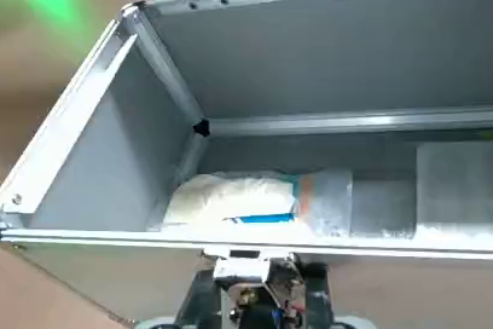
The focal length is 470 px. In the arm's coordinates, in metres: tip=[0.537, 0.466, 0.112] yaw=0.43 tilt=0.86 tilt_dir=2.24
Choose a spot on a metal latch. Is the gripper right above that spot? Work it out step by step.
Metal latch: at (254, 267)
Spot straight below the gripper: (264, 291)
Gap right in the picture ≈ 0.002 m
Gap up in the picture ≈ 0.000 m
Picture right, in the arm's axes = (cos(yaw), sin(yaw)) = (cos(0.43), sin(0.43)) = (0.909, 0.417)
Picture up, in the arm's axes = (-sin(yaw), cos(yaw)) = (-0.417, 0.909)
Move = gap right × picture right + gap up × picture up = 0.002 × (0.909, 0.417) + 0.000 × (-0.417, 0.909) = (0.002, 0.001) m
Target = tip + move = (0.537, 0.466) + (0.002, 0.001) = (0.539, 0.467) m
Length of the move = √(0.002² + 0.001²) = 0.002 m
Lined up (within 0.02 m)? 0.002 < 0.02, so yes
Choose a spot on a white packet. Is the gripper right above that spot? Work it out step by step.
White packet: at (230, 197)
Spot straight below the gripper: (264, 291)
Gap right in the picture ≈ -0.055 m
Gap up in the picture ≈ 0.099 m
Picture right, in the arm's axes = (cos(yaw), sin(yaw)) = (cos(0.43), sin(0.43)) = (0.909, 0.417)
Picture up, in the arm's axes = (-sin(yaw), cos(yaw)) = (-0.417, 0.909)
Move = gap right × picture right + gap up × picture up = -0.055 × (0.909, 0.417) + 0.099 × (-0.417, 0.909) = (-0.091, 0.067) m
Target = tip + move = (0.537, 0.466) + (-0.091, 0.067) = (0.446, 0.533) m
Length of the move = √((-0.091)² + 0.067²) = 0.113 m
Lined up (within 0.02 m)? 0.113 ≥ 0.02, so no
